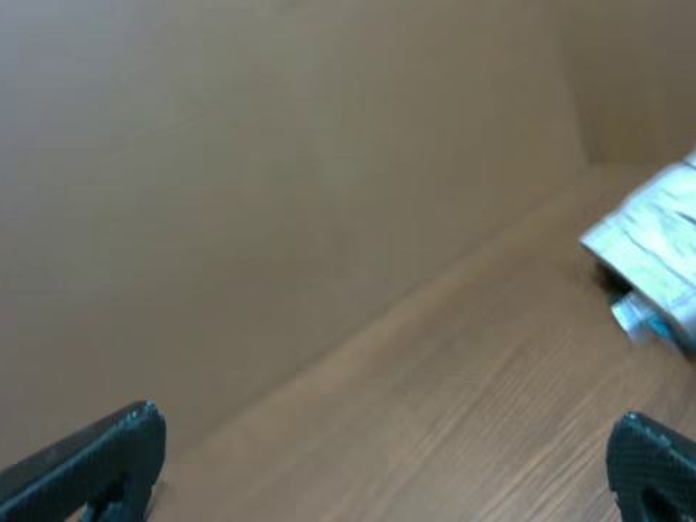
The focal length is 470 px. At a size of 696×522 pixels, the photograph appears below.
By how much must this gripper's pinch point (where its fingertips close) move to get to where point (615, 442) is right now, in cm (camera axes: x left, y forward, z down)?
(-4.6, -0.6, 0.2)

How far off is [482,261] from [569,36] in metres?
0.536

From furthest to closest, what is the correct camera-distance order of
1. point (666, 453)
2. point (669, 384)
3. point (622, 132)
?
point (622, 132) → point (669, 384) → point (666, 453)

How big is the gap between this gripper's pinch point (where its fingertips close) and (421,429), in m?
0.487

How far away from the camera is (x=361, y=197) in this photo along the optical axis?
0.756 metres

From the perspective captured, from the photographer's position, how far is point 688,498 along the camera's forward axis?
0.067m

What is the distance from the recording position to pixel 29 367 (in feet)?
1.846

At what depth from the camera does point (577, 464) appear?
431mm

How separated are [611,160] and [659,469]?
111.7 cm

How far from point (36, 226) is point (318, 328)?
15.09 inches

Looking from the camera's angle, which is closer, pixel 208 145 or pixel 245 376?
pixel 208 145

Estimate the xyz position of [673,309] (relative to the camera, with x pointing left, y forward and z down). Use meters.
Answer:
(-0.359, 0.486, 0.054)

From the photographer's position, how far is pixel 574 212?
874 mm

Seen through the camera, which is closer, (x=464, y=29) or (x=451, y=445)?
(x=451, y=445)

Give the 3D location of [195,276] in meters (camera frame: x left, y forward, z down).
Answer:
(0.200, 0.643, 0.020)

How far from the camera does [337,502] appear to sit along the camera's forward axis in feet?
1.645

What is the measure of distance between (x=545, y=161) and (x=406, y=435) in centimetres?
69.7

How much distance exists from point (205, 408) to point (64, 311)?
219 millimetres

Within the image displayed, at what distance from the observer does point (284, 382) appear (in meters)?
0.728

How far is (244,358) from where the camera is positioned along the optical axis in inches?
27.19

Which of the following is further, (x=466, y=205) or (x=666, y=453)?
(x=466, y=205)

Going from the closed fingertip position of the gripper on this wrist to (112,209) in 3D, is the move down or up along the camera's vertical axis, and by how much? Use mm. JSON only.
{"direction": "up", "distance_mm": 95}

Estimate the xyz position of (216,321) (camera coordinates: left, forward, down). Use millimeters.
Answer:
(178, 665, 83)

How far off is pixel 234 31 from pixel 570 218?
656 millimetres

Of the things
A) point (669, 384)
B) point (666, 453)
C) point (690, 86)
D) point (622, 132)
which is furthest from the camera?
point (622, 132)

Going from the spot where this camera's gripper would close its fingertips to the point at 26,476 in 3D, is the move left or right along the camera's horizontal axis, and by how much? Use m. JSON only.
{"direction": "left", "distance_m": 0.051}

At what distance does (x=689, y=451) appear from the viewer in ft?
0.227
